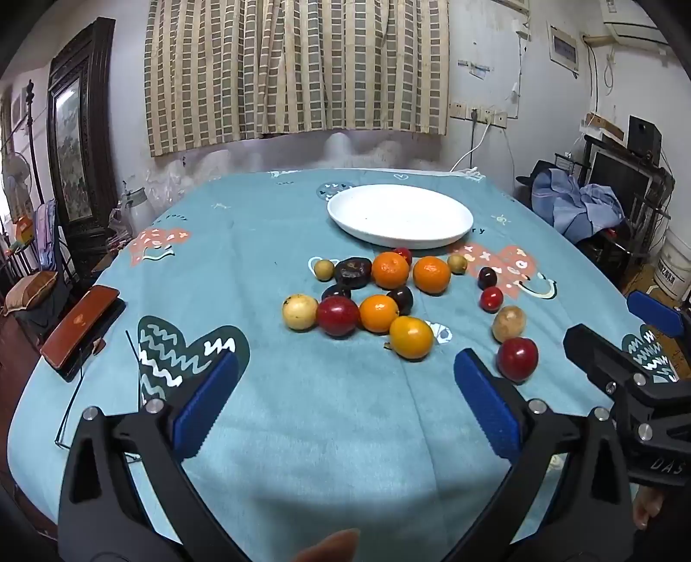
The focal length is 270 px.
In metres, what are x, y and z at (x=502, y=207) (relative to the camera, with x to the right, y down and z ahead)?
(0.366, -0.155, 0.527)

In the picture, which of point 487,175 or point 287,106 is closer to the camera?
point 287,106

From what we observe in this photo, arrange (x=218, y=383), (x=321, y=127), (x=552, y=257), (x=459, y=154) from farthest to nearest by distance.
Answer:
(x=459, y=154) > (x=321, y=127) > (x=552, y=257) > (x=218, y=383)

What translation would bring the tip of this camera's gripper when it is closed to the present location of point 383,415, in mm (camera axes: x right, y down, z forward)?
(29, 73, 51)

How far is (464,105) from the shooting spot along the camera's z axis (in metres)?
1.029

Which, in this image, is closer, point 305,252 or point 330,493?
point 330,493

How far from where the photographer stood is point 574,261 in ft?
1.157

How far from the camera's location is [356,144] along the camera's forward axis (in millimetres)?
1153

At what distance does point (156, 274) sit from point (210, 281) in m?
0.102

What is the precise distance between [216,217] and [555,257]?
25.56 inches

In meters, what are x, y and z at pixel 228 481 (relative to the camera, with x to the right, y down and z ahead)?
(-0.083, 0.146, 0.131)

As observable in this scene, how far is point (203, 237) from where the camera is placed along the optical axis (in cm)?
41.5

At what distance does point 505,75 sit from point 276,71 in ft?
3.762

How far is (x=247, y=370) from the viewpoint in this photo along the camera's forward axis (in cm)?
21.4

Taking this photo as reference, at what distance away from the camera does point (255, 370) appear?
21.6 centimetres

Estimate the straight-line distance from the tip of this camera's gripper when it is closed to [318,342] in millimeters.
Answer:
124

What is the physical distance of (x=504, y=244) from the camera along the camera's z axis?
395 mm

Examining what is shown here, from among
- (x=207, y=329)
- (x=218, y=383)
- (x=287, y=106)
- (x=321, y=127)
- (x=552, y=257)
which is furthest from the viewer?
(x=321, y=127)

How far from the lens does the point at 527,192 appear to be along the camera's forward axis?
1.250 metres

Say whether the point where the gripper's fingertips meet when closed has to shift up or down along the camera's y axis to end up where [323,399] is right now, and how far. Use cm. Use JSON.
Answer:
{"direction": "down", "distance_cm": 6.5}

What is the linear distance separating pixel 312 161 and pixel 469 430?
1250 millimetres

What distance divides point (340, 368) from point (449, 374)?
3.81 inches

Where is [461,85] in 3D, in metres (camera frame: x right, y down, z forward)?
(0.572, -0.929, 0.971)

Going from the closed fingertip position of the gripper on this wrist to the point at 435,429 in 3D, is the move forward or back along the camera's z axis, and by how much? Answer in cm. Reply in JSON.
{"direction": "forward", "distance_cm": 3.5}

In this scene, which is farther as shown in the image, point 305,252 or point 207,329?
point 305,252

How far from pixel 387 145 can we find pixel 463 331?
1.135m

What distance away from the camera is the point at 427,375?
0.212 meters
